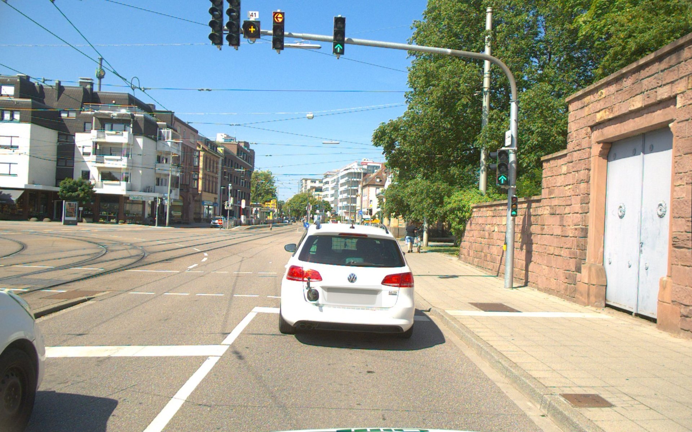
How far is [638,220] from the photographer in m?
9.66

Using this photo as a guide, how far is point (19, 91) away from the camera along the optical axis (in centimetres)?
6580

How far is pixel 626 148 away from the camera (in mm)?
10151

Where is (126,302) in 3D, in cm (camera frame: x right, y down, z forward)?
(-389, 149, 1006)

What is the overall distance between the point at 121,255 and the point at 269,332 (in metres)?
15.4

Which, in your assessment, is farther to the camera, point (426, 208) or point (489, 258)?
point (426, 208)

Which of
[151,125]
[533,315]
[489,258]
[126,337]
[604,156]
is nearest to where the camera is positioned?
[126,337]

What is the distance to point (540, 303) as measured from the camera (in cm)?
1092

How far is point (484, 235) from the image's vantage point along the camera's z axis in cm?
1892

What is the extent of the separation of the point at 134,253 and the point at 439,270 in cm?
1195

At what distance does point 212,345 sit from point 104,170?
68269 mm

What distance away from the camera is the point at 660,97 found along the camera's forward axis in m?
8.63

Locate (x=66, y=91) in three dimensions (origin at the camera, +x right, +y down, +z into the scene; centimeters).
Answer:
(-3415, -1376, 6971)

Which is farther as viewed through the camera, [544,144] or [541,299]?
[544,144]

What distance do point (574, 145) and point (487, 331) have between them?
5.48m

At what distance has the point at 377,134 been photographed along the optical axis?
88.7 feet

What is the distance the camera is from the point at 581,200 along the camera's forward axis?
37.0 ft

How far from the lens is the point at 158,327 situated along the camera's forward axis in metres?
7.69

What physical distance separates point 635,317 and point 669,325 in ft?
4.07

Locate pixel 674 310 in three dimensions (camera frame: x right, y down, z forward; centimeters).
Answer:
(448, 130, 808)

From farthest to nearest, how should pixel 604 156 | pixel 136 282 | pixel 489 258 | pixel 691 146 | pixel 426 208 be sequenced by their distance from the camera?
pixel 426 208, pixel 489 258, pixel 136 282, pixel 604 156, pixel 691 146

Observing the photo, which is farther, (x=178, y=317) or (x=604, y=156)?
(x=604, y=156)

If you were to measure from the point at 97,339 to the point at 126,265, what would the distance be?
1115 cm
